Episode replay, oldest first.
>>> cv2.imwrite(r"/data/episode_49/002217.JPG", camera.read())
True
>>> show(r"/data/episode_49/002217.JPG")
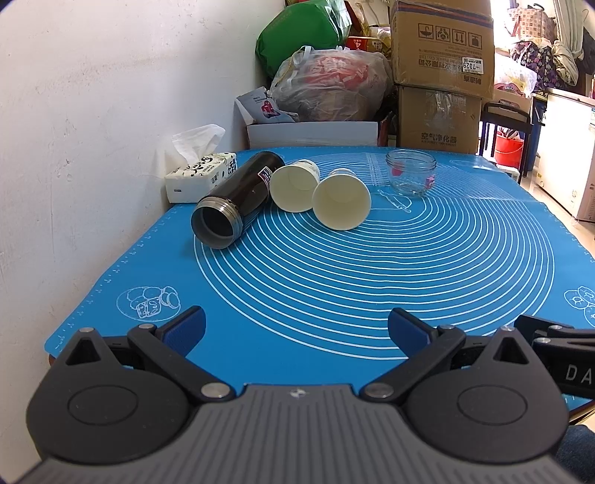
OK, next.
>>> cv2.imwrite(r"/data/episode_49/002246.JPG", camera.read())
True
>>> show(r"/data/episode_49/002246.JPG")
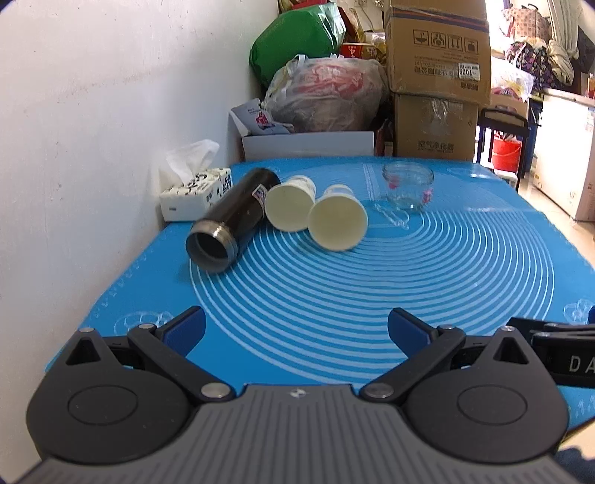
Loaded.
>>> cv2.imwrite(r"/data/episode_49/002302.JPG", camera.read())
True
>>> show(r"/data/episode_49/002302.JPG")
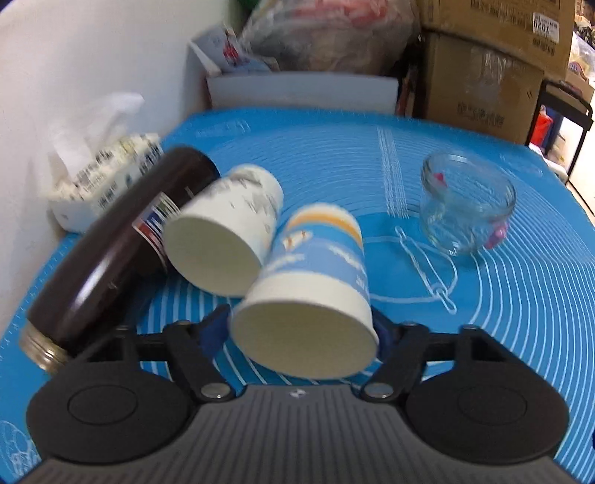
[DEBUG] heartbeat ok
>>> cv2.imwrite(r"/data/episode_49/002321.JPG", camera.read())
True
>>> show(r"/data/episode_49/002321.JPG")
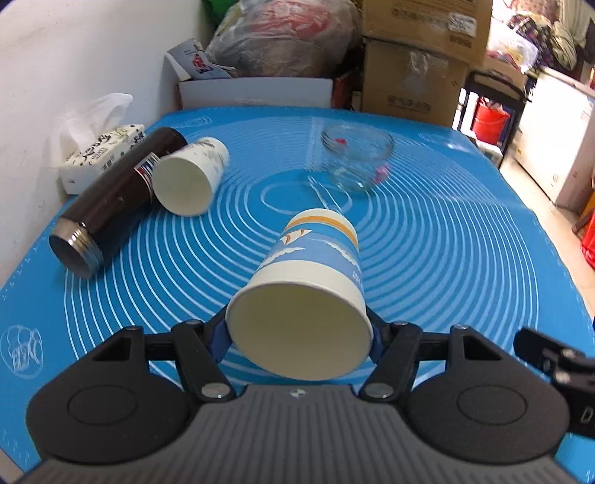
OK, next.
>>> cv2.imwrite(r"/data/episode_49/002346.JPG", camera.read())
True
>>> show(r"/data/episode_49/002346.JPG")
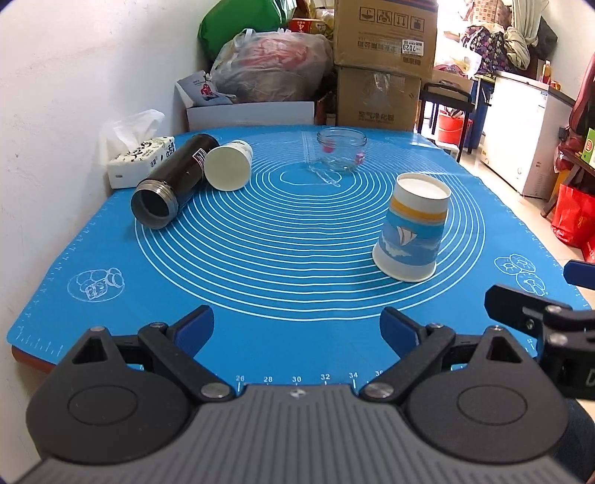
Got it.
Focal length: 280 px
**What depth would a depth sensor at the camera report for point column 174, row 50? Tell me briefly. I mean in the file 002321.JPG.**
46.5 cm.

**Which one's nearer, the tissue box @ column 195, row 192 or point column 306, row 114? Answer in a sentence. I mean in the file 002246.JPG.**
It's the tissue box @ column 195, row 192.

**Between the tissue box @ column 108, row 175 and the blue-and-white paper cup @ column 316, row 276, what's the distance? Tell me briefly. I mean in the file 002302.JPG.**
Around 23.4 cm, point to point.

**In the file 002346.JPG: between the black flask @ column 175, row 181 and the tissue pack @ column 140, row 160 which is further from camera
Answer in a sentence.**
The tissue pack sits farther back.

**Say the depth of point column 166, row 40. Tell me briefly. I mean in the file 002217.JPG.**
Around 36.6 cm.

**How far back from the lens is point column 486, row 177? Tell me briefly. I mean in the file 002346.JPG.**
Roughly 168.2 cm from the viewpoint.

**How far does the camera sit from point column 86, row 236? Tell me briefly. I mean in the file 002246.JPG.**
Somewhere near 28.5 cm.

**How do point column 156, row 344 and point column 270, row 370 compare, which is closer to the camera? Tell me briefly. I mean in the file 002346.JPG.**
Point column 156, row 344.

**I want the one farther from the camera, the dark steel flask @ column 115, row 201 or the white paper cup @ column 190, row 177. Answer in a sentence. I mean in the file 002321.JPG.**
The white paper cup is the farther one.

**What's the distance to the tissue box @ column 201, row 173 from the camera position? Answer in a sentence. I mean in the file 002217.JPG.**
It's 41.8 cm away.

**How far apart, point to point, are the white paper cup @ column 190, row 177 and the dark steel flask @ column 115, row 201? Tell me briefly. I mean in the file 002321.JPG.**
About 7.5 cm, straight-line.

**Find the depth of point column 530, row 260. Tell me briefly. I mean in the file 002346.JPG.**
26.5 cm from the camera.

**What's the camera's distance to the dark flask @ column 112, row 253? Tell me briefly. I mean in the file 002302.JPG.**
Roughly 13.7 cm.

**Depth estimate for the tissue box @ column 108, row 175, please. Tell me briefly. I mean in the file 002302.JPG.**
Maybe 21.8 cm.

